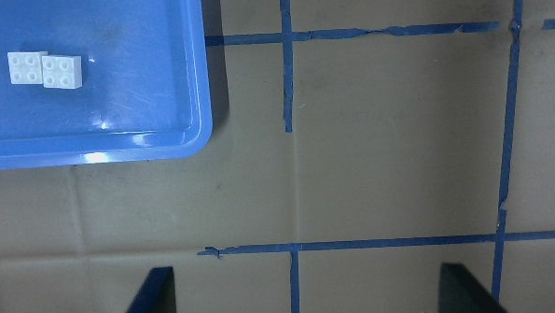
Question: Give the distance from the end effector fingertips to the block at pixel (62, 70). (in centimetres)
Answer: 37.4cm.

